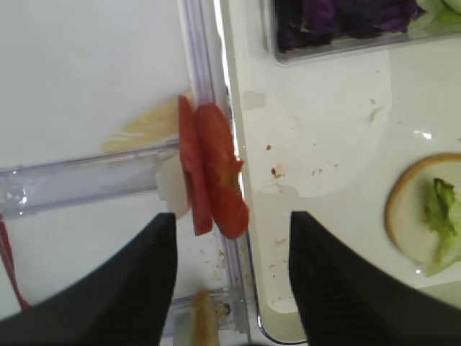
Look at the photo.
The side of the gripper that the tomato slices located at [212, 171] is on is the left.
Moving straight along its axis, the tool tip reaches the level of the tomato slices located at [212, 171] after 101mm.
